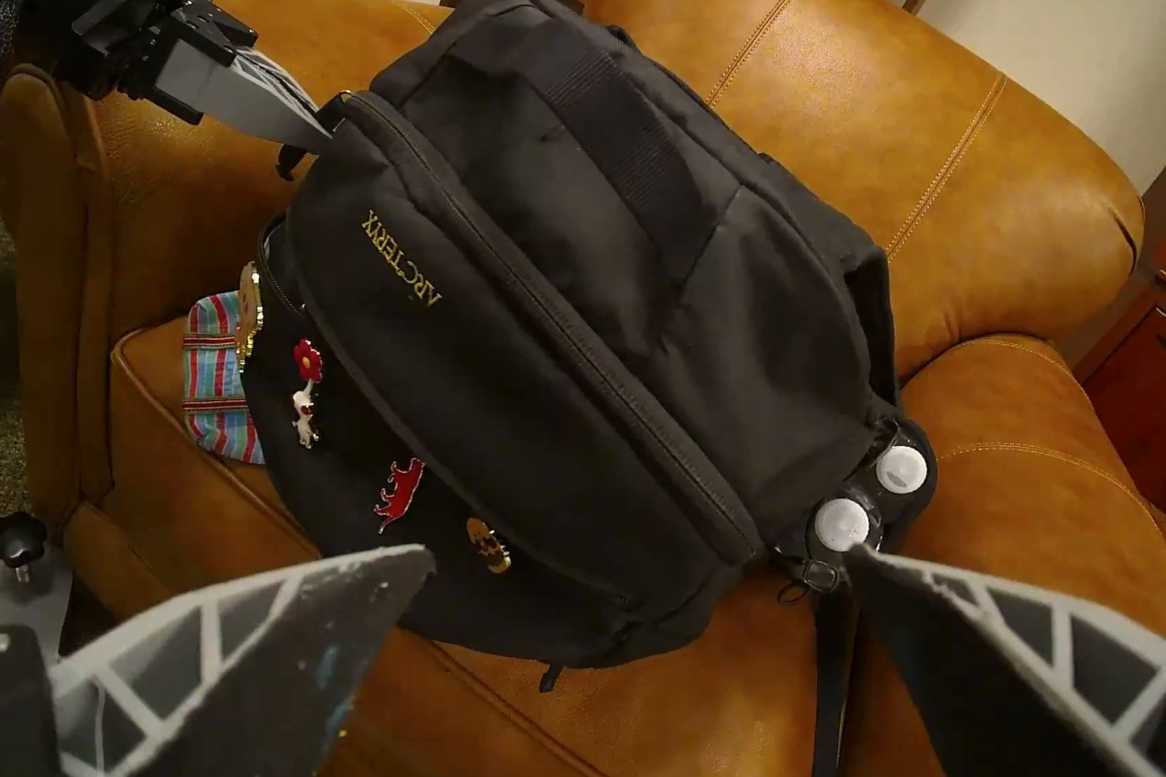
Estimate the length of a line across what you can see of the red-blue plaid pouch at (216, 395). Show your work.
True size ≈ 9.4 cm
Opposite edges: (202, 300), (226, 456)
Size in pixels = sqrt((226 - 202)^2 + (456 - 300)^2) = 158 px
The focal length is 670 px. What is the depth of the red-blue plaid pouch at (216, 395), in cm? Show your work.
Depth = focal length * true size / size in pixels = 670 * 9.4 / 158 = 39.9 cm
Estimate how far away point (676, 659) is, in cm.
41.2
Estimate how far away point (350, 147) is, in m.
0.252
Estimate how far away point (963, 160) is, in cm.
76.6
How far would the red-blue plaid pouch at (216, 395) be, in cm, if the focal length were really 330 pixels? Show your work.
Depth = focal length * true size / size in pixels = 330 * 9.4 / 158 = 19.6 cm
